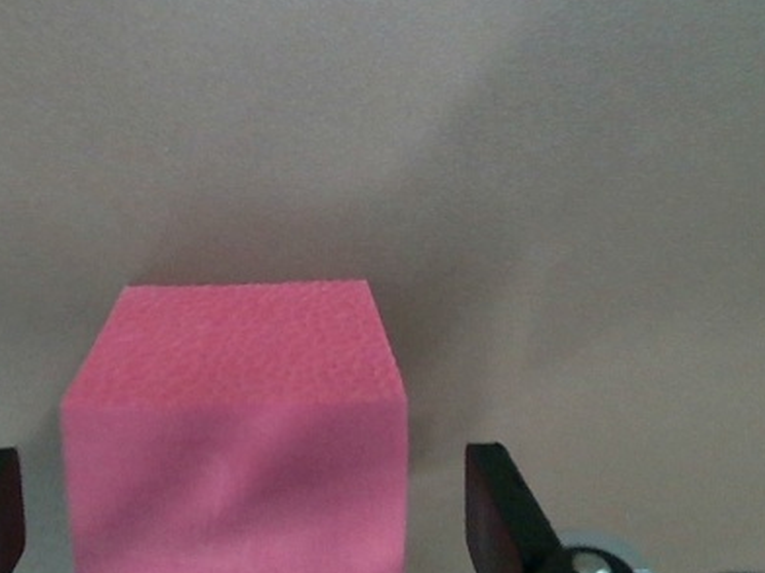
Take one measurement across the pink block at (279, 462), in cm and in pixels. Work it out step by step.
Actual size ≈ 5.8 cm
Edges: (65, 462), (406, 462)
Size in pixels = 406 − 65 = 341 px
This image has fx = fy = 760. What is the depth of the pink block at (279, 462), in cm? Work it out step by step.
Distance from the camera = focal length × actual size / size in pixels = 760 × 5.8 / 341 = 12.9 cm
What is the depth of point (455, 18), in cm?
17.4
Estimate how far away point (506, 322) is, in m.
0.188
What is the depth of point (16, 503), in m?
0.147
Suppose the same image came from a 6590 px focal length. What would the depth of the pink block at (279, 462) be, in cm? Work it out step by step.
Distance from the camera = focal length × actual size / size in pixels = 6590 × 5.8 / 341 = 112.1 cm
